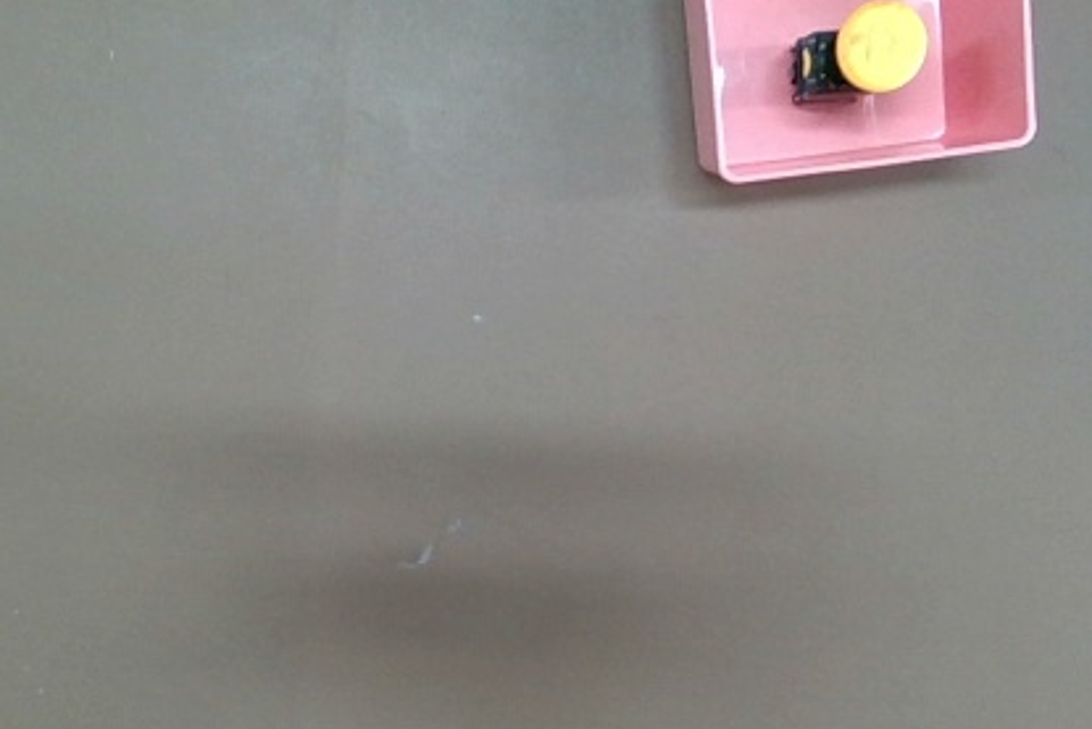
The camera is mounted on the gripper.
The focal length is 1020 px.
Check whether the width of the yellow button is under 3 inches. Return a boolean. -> true
